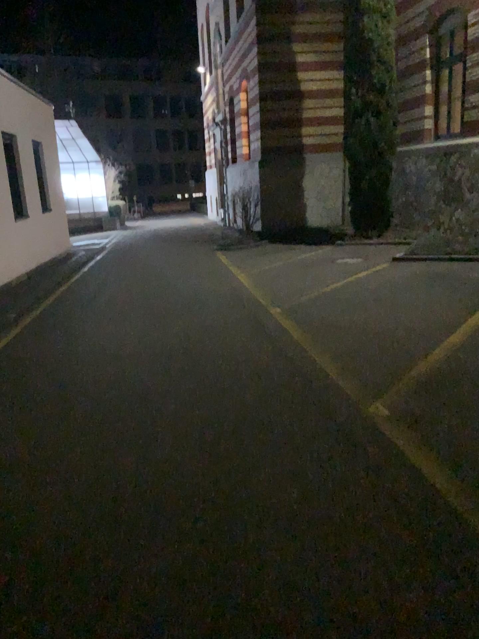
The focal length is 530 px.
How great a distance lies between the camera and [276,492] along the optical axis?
2.75 meters

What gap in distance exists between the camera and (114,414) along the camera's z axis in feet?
12.9

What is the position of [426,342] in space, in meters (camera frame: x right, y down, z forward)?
(1.74, 0.27, 4.90)

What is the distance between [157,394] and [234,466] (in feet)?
4.58

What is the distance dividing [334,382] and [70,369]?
2.44 metres

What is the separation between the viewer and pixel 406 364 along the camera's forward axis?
4438 millimetres

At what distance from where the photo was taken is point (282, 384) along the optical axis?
428 cm

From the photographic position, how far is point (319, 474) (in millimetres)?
2879

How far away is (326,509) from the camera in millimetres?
2562

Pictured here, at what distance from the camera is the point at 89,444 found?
11.4 ft

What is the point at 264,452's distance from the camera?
10.4ft

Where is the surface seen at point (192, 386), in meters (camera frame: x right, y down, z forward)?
(-0.38, 0.61, 4.38)

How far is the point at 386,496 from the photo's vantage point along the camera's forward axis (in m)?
2.61

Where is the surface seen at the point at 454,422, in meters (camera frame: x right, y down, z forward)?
(1.35, 0.68, 3.32)
